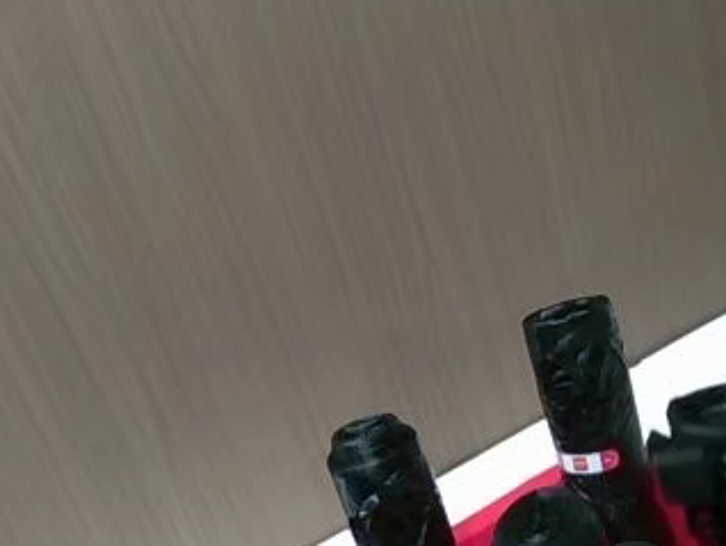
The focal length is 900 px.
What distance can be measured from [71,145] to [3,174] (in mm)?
40

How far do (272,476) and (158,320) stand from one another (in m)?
0.133

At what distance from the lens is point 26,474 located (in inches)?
20.90

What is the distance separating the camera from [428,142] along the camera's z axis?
1.985 ft

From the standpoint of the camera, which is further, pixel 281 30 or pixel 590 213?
pixel 590 213

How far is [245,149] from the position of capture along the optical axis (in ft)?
1.817

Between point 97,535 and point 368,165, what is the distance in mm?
288

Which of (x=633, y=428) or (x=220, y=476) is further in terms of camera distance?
(x=220, y=476)

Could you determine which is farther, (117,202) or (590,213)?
(590,213)

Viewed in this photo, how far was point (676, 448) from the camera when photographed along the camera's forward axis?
0.327m

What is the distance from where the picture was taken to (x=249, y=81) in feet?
1.798

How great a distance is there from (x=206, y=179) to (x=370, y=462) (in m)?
0.233

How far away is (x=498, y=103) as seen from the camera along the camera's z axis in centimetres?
62.3

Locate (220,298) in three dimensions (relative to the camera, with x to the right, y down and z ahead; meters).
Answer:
(-0.088, 0.016, 0.563)

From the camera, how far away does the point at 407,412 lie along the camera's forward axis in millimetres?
634

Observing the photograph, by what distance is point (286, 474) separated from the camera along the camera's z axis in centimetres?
60.3

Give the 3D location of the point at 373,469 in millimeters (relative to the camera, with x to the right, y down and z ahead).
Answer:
(5, 84, 385)

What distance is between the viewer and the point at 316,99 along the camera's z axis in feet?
1.862

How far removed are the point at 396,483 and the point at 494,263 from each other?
0.288m

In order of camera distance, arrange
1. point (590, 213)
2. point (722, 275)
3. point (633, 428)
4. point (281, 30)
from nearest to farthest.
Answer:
1. point (633, 428)
2. point (281, 30)
3. point (590, 213)
4. point (722, 275)

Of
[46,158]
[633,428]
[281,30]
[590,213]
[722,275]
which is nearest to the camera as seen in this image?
[633,428]

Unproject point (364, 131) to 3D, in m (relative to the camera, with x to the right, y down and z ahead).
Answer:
(0.001, -0.091, 0.584)

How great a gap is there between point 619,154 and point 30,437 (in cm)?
45.4
